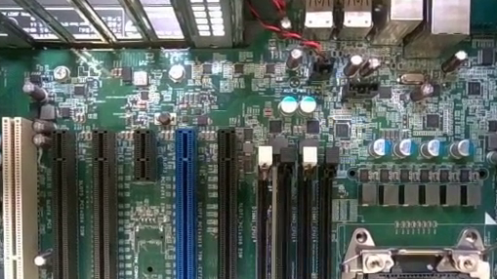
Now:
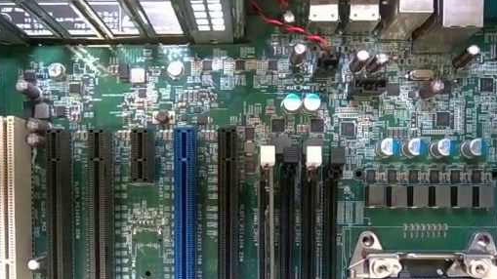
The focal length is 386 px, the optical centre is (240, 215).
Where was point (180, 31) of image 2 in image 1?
[181, 36]
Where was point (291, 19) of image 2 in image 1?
[288, 25]
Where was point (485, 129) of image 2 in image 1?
[473, 130]
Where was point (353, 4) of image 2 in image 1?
[347, 11]
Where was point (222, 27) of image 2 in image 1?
[221, 33]
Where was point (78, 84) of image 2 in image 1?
[82, 86]
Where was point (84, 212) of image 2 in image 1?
[88, 210]
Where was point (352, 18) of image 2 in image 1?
[345, 24]
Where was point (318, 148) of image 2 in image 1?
[314, 149]
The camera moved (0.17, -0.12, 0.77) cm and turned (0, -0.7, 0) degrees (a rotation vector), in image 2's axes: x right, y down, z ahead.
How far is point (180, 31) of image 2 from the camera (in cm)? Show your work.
Match in image 1: (181, 36)
Lens distortion: small
Without the rotation = (181, 36) rotated by (0, 0.7, 0) degrees = (186, 36)
Parallax in x = 186 - 180 = 6 px, too small to triangulate
Depth ≈ 17.7 cm
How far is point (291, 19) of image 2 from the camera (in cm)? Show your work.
Match in image 1: (288, 25)
Lens distortion: small
Without the rotation = (288, 25) rotated by (0, 0.7, 0) degrees = (293, 25)
Parallax in y = 25 - 19 = 6 px, too small to triangulate
Depth ≈ 17.3 cm
